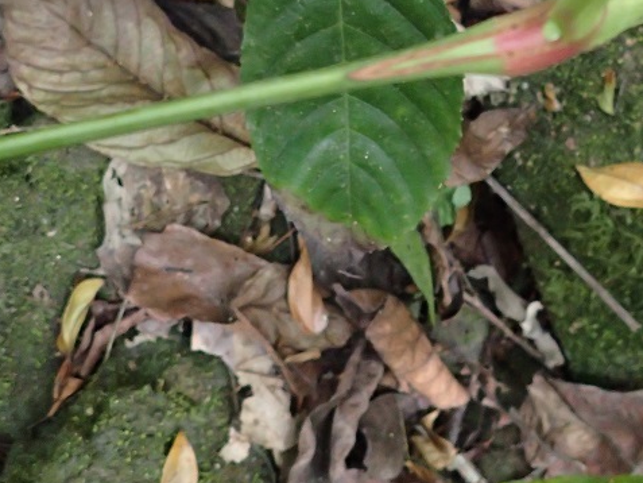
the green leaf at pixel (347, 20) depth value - 40.6cm
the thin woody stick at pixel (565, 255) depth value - 55.9cm
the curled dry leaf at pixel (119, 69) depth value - 50.9cm
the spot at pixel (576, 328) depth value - 55.7cm
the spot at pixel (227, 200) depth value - 55.1cm
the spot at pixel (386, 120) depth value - 41.1cm
